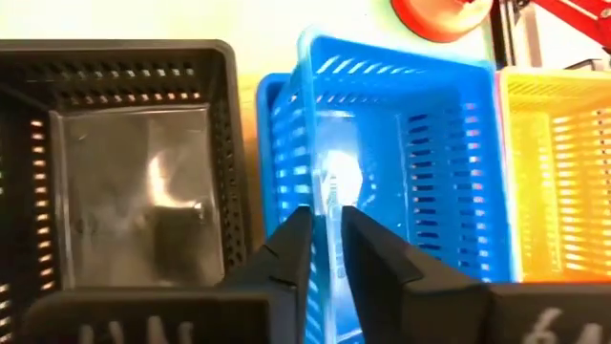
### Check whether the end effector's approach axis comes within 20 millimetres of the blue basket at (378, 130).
No

